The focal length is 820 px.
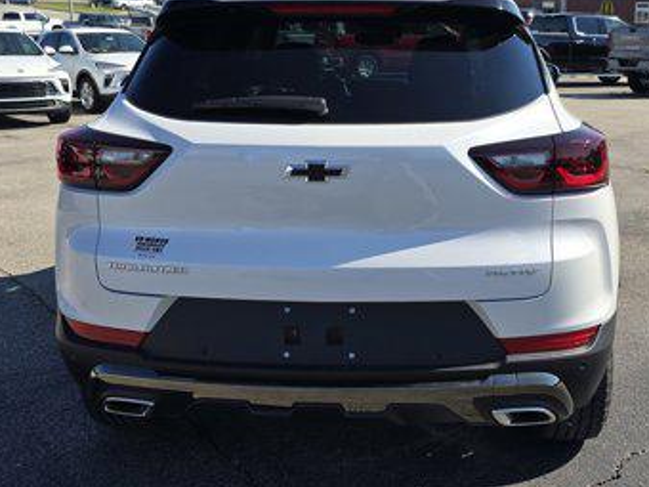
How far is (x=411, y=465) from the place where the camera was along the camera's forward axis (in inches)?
133

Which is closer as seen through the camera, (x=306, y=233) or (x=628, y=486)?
(x=306, y=233)

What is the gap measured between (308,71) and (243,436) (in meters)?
1.68

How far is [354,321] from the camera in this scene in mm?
2603

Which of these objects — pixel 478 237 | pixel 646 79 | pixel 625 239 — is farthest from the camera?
pixel 646 79

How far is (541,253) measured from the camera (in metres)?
2.60

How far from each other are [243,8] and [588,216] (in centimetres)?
141

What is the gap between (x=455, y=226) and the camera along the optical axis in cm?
258

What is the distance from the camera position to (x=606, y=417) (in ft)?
10.9

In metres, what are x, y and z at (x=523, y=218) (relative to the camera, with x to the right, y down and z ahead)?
(0.63, -0.08, 2.59)

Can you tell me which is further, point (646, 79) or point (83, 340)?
point (646, 79)

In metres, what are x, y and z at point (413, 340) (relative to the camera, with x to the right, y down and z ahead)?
(0.28, 0.30, 2.61)

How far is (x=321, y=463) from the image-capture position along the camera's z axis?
134 inches

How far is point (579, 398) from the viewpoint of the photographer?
2.78 metres

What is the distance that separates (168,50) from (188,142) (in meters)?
0.53

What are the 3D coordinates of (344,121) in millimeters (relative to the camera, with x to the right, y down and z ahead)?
(66, -400, 2663)

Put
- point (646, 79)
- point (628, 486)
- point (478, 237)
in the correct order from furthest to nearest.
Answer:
point (646, 79) > point (628, 486) > point (478, 237)

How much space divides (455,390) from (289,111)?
1038 mm

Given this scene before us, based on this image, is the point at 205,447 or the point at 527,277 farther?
the point at 205,447

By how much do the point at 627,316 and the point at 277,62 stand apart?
3.07 metres

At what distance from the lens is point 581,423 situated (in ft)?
10.7

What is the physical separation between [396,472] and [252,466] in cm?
57

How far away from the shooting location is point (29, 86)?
45.3ft
